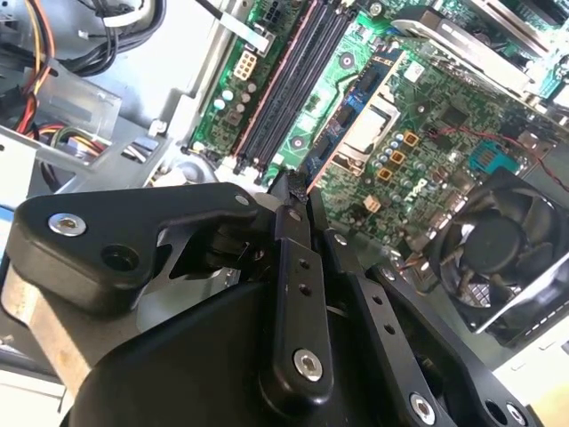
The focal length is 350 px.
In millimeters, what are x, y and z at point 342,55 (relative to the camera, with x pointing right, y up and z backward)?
(45, 121, -269)

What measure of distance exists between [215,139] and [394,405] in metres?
0.267

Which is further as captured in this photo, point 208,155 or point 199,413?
point 208,155

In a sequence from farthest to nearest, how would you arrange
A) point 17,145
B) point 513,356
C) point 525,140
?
point 525,140 → point 513,356 → point 17,145

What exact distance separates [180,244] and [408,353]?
0.062 m

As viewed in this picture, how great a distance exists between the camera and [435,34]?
0.201 m

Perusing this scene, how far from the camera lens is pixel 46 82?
0.755ft

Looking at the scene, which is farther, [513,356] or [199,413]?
[513,356]

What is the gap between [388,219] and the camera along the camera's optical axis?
0.346 m

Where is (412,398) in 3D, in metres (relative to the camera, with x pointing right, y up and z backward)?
(0.024, -0.035, -0.065)

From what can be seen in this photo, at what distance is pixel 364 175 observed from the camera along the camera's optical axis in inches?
12.65

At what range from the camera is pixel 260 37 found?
0.794 feet

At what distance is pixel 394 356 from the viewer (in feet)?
0.241

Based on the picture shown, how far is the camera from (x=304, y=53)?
26.3cm

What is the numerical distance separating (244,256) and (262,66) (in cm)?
19.8

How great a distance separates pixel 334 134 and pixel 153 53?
20.1cm

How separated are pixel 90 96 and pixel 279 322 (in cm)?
23.4

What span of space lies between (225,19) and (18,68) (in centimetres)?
14.5

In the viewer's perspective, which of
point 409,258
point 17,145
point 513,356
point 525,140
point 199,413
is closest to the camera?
point 199,413

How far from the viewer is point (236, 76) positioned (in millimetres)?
272

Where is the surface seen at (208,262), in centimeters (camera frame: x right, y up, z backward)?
(-2.3, -1.5, -10.7)

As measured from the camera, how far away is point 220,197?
0.350 ft

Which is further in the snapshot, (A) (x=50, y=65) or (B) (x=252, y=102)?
(B) (x=252, y=102)
